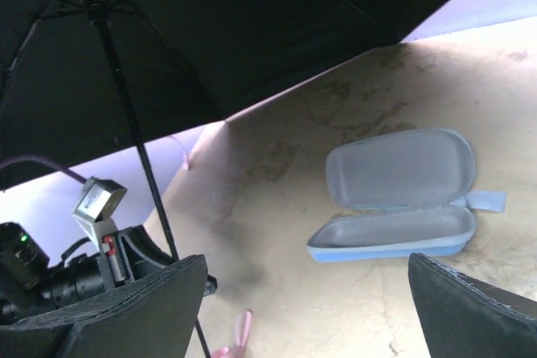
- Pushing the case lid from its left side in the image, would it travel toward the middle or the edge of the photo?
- the edge
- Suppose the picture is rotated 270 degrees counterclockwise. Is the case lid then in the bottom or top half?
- bottom
